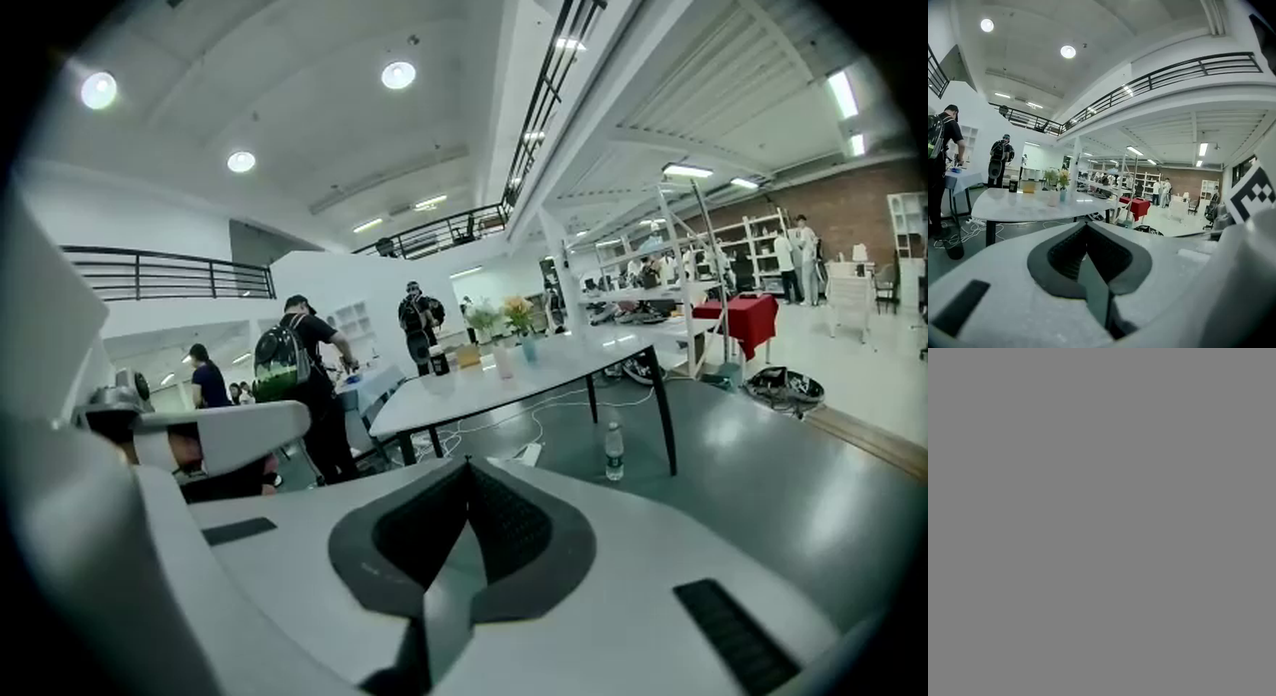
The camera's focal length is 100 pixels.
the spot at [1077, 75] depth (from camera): 4.0 m
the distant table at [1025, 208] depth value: 0.5 m
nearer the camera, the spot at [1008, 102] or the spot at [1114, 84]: the spot at [1114, 84]
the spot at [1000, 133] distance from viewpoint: 2.4 m
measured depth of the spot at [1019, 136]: 3.0 m
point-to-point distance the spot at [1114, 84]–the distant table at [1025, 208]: 5.4 m
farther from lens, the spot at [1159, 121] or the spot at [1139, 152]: the spot at [1139, 152]
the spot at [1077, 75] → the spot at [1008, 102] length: 5.7 m
